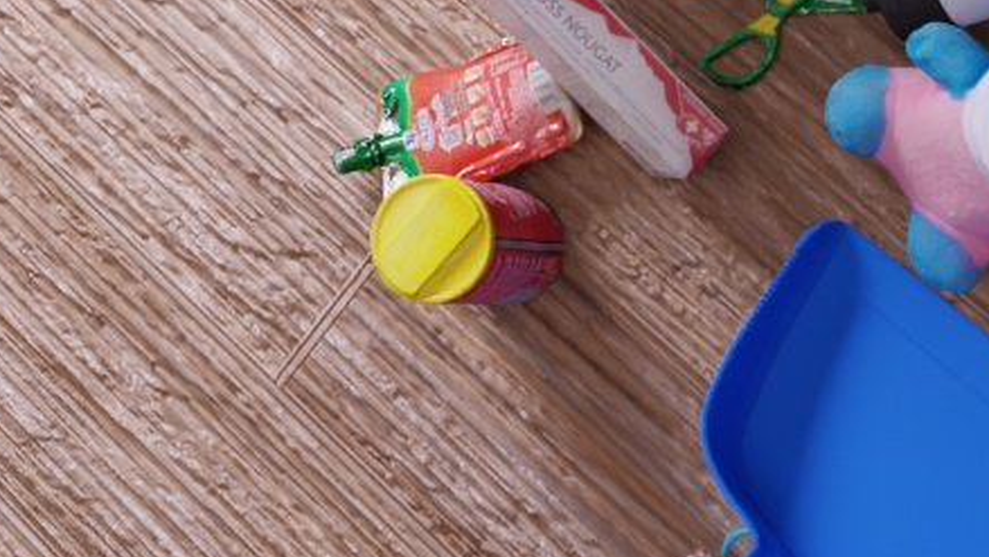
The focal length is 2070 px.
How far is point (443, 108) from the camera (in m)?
1.155
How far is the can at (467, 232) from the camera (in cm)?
111.8
